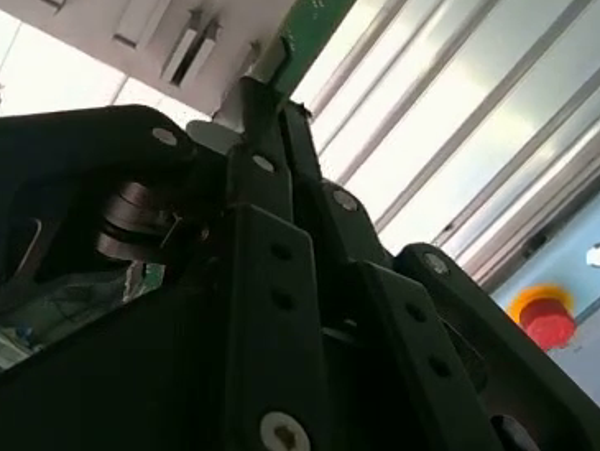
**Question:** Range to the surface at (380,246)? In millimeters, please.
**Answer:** roughly 127 mm

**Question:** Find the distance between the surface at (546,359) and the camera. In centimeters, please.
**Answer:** roughly 11.6 cm

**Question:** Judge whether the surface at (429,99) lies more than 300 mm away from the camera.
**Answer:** yes

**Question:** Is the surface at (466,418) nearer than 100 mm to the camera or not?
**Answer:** yes

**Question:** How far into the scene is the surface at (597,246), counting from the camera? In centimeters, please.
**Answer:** roughly 39.2 cm

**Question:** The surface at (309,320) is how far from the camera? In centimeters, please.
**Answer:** roughly 8.7 cm

